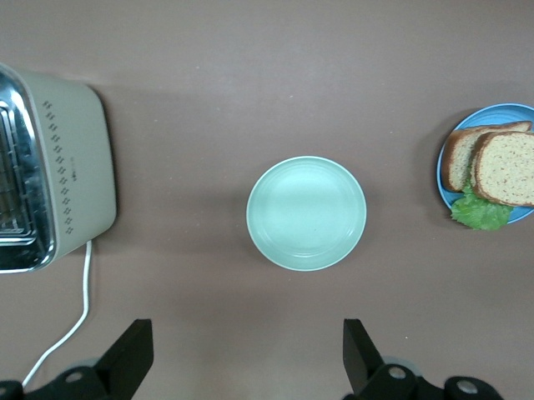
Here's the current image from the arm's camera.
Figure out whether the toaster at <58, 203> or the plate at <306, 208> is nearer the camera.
The toaster
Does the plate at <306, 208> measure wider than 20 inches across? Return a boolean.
False
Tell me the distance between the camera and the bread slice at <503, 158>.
18.5 inches
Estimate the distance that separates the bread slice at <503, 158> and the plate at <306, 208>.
11.9 inches
